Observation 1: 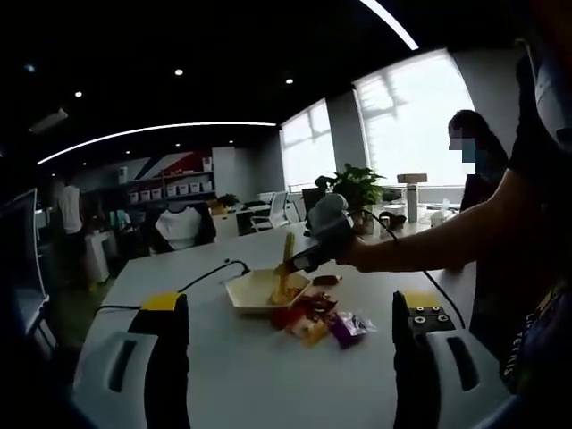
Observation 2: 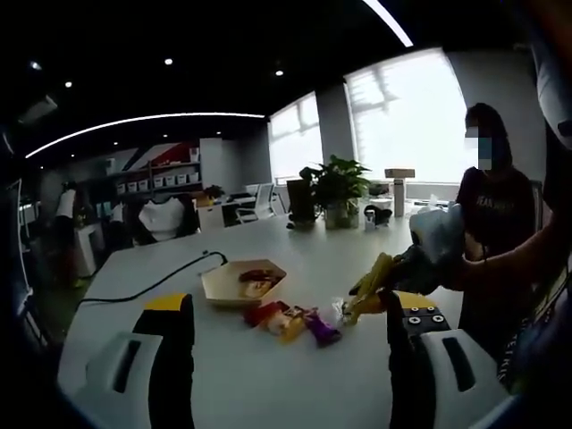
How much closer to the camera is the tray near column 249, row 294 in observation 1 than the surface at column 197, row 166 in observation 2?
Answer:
392.5 centimetres.
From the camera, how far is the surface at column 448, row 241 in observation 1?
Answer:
Around 19.3 centimetres.
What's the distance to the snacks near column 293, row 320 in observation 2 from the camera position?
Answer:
Around 28.4 centimetres.
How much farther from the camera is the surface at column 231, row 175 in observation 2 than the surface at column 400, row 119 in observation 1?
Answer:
298.8 centimetres.
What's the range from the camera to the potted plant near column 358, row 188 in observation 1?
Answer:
Around 89.5 centimetres.
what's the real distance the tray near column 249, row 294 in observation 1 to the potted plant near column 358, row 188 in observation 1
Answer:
Around 71.2 centimetres.
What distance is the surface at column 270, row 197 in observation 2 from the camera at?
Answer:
Around 276.9 centimetres.
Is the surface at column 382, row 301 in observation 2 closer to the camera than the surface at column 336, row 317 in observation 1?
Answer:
Yes.
